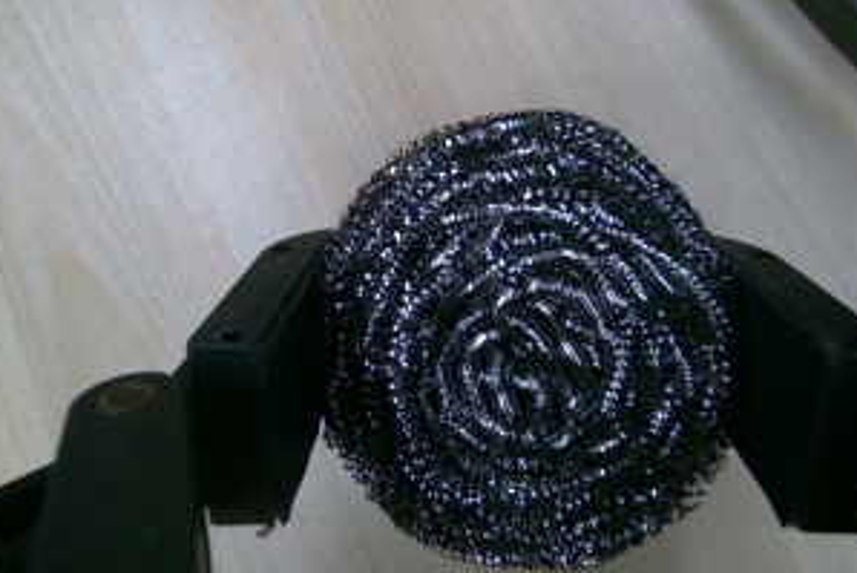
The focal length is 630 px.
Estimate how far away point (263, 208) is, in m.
0.138
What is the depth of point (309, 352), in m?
0.077
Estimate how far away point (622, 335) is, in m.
0.065
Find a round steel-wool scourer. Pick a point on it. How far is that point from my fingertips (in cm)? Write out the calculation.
Where the fingertips would meet: pixel (500, 263), depth ≈ 11.2 cm
Round steel-wool scourer: pixel (530, 272), depth ≈ 6.6 cm
Forward = object depth - fingertip depth = 6.6 - 11.2 = -4.6 cm
Right of the fingertips ≈ 0.0 cm
Down from the fingertips ≈ -0.2 cm
Distance = √(forward² + right² + down²) = √((-4.6)² + 0.0² + (-0.2)²) = 4.6 cm
